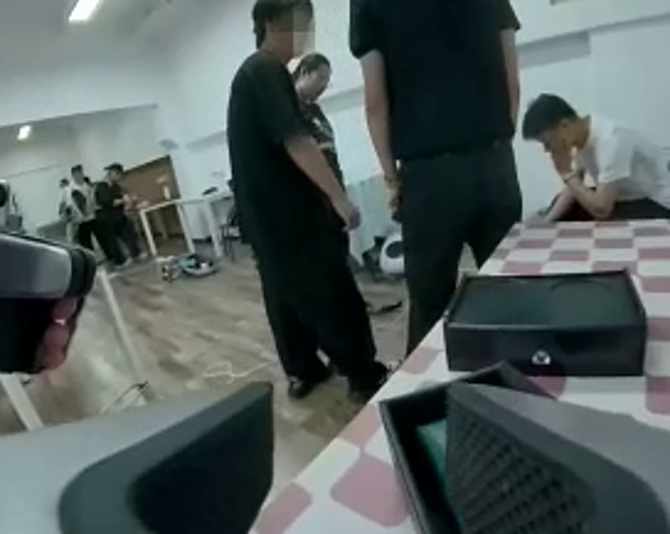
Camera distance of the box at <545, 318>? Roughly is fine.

0.41 m

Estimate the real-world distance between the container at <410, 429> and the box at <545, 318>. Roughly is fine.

0.22 m

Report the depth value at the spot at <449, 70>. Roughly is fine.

0.84 m

